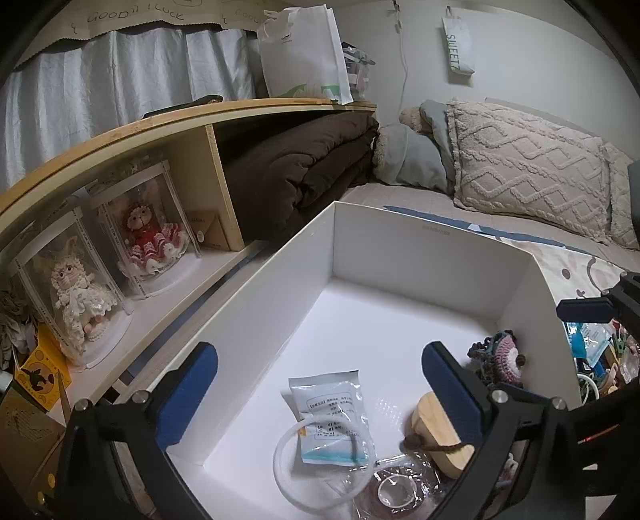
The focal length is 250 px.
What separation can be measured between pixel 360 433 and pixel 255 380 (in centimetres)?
11.2

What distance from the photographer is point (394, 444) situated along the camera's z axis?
0.565 ft

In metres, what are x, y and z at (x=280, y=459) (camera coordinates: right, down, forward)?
(-0.031, 0.157, 0.165)

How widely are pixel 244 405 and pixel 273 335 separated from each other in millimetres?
77

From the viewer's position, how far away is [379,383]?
22.6 centimetres

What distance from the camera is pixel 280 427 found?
190 millimetres

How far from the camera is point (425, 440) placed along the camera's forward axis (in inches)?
6.13

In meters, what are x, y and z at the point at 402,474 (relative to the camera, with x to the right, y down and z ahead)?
(0.063, 0.148, 0.129)

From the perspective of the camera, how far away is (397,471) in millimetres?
133

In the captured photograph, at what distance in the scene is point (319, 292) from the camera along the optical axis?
32.2 centimetres

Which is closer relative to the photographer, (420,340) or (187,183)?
(420,340)

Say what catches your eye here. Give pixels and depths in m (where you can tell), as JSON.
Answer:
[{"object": "plastic packet", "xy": [331, 407], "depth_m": 0.189}, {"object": "white ring", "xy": [315, 468]}, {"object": "box", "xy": [400, 248], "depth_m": 0.289}]

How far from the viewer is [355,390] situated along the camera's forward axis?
0.212m

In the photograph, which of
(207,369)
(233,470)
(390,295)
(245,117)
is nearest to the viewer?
(207,369)

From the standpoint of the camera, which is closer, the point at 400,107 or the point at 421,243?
the point at 421,243

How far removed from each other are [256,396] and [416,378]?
0.540ft

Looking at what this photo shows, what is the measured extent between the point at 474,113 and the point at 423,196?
0.351 meters

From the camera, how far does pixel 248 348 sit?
0.634ft
